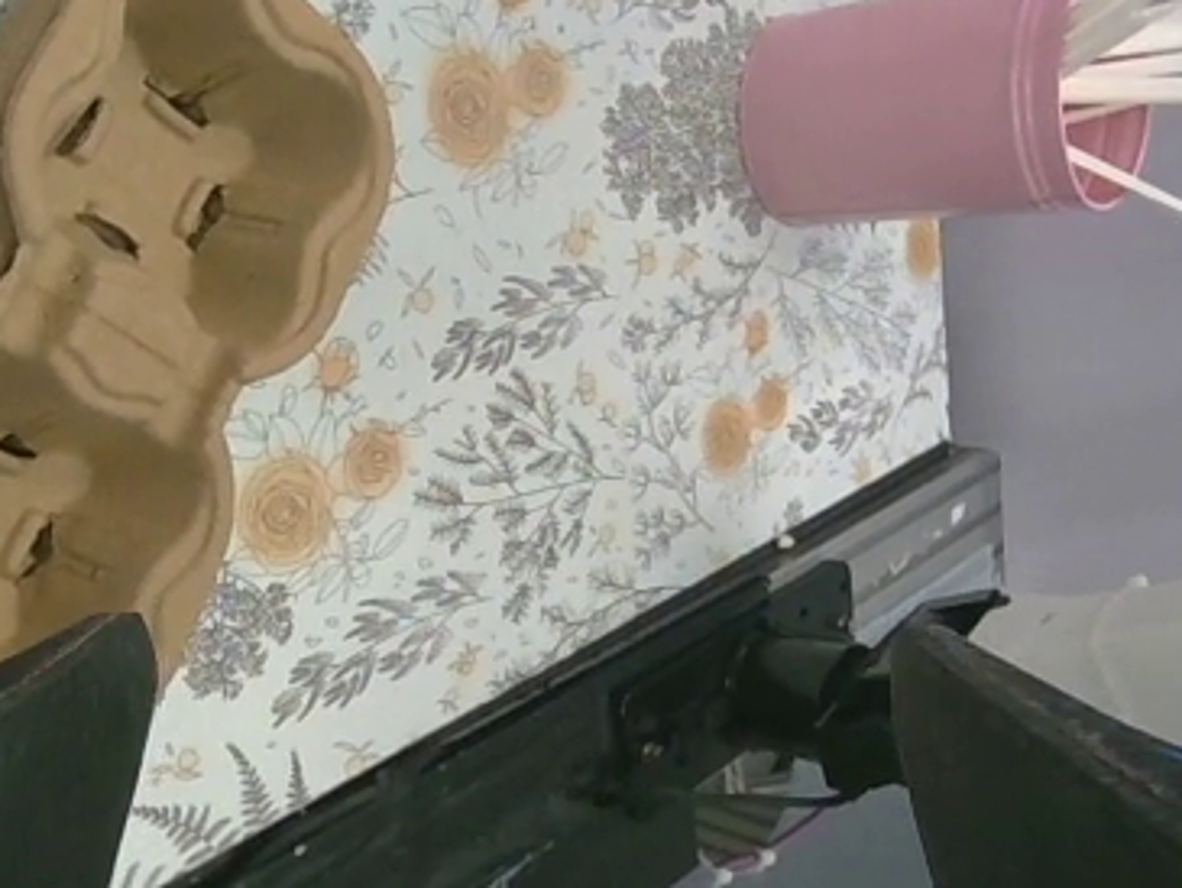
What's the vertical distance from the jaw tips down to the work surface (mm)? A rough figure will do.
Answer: 270mm
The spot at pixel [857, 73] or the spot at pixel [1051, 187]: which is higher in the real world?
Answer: the spot at pixel [1051, 187]
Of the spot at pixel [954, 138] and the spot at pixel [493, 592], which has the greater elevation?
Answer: the spot at pixel [954, 138]
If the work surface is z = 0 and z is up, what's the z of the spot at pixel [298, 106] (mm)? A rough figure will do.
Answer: 62mm
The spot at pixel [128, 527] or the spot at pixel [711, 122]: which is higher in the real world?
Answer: the spot at pixel [128, 527]
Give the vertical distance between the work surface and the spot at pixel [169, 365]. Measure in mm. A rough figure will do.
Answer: 79mm
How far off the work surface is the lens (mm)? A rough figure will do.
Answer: 373mm
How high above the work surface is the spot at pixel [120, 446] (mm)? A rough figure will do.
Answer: 59mm
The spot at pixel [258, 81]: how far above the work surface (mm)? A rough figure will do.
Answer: 60mm
